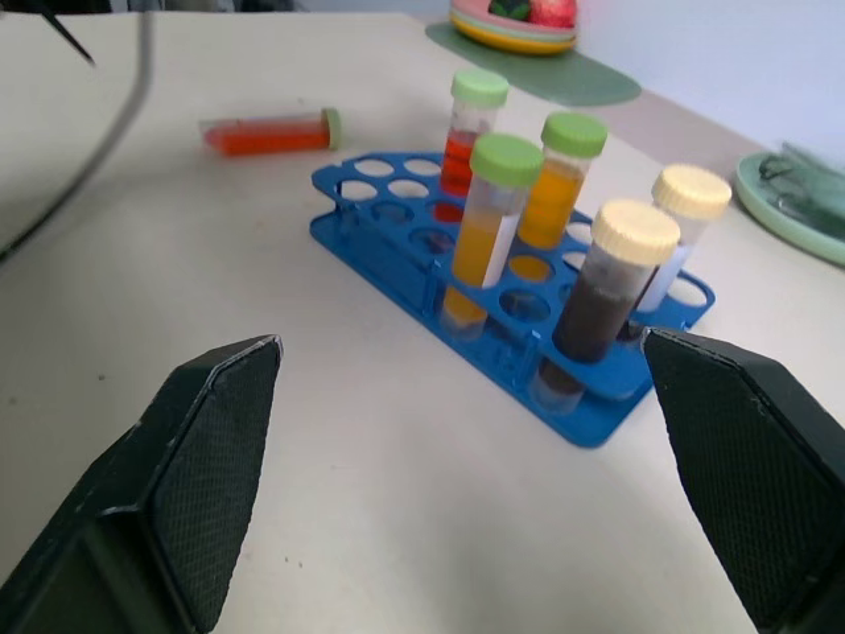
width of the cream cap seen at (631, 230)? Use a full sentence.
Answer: The cream cap seen at (631, 230) is roughly 1.3 in across.
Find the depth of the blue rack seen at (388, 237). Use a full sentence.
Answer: The blue rack seen at (388, 237) appears at a camera distance of 12.0 in.
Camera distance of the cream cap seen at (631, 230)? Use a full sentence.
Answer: From the viewpoint of this photo, the cream cap seen at (631, 230) is 8.4 in away.
